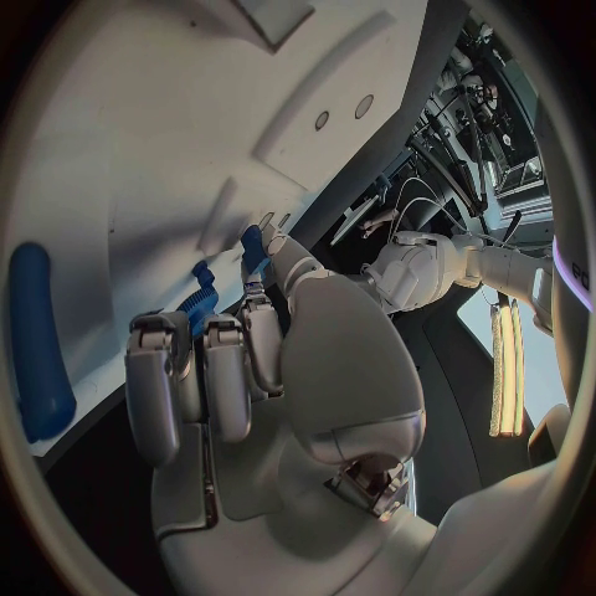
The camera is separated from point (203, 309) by 0.162 m.
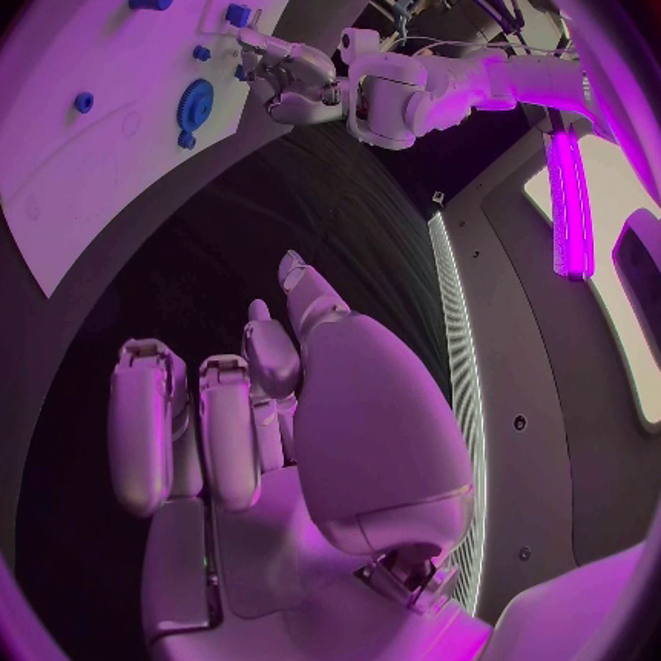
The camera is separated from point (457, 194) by 2.492 m.
